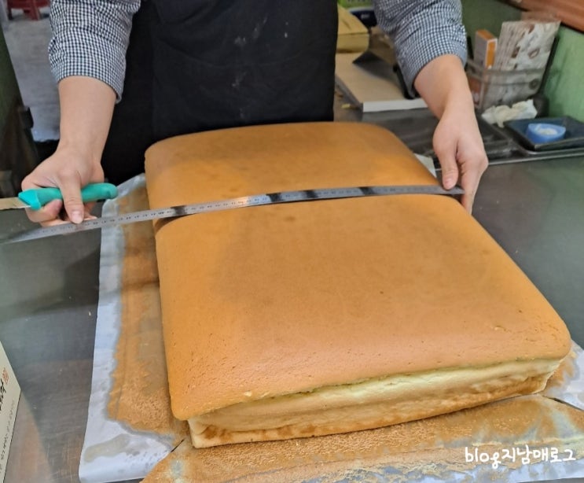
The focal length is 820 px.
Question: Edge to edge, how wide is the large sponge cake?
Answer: 365 mm.

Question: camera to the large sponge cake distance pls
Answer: 924 mm.

